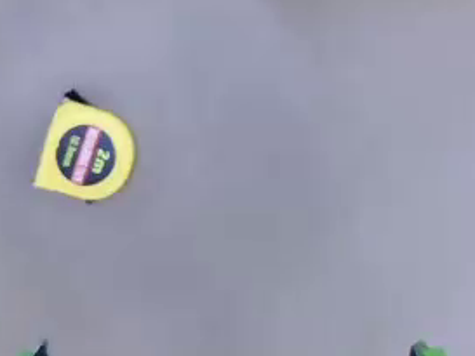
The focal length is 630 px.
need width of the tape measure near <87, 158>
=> 57 millimeters
